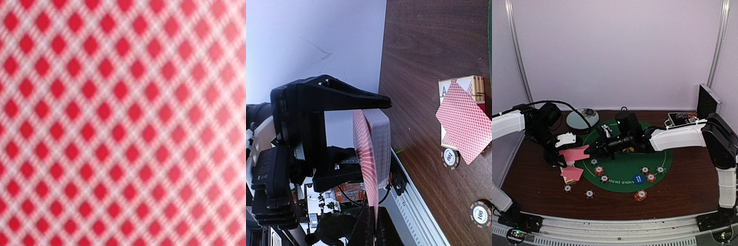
Question: For this image, determine the depth of the spot at (138, 28). Answer in cm.
Answer: About 4.6 centimetres

Question: Could you tell me how far apart the spot at (25, 81) and the spot at (138, 28) really are? Answer in cm.
Answer: About 1.4 centimetres

Question: Less than 3 centimetres from the camera: is that where the spot at (78, 6) is? Reply YES or NO.
Answer: NO

Question: What's the range from the camera to the spot at (33, 144)? Answer in cm.
Answer: About 4.9 centimetres

